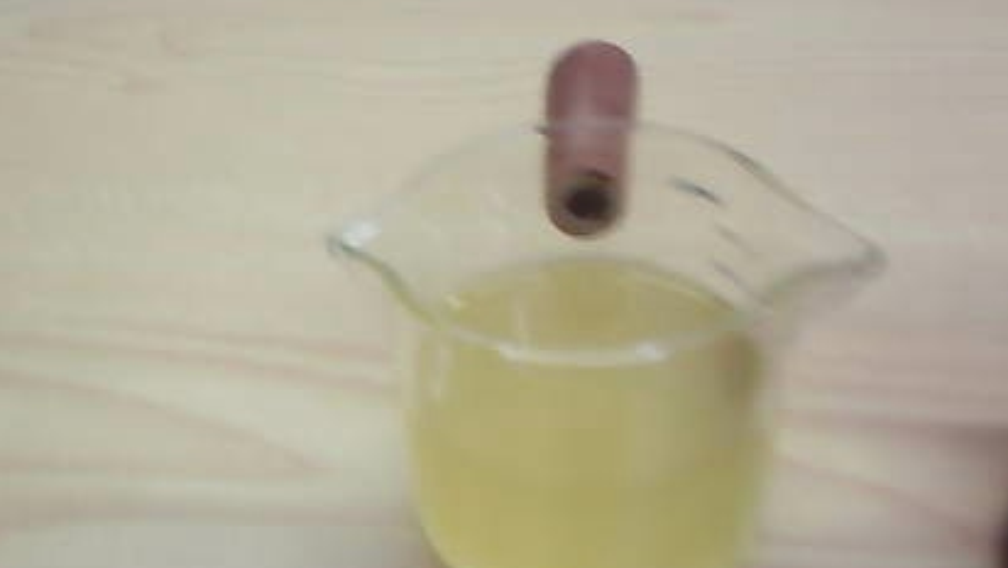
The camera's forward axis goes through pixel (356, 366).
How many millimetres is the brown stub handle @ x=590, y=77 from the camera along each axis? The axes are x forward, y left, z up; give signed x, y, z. (216, -45, 56)
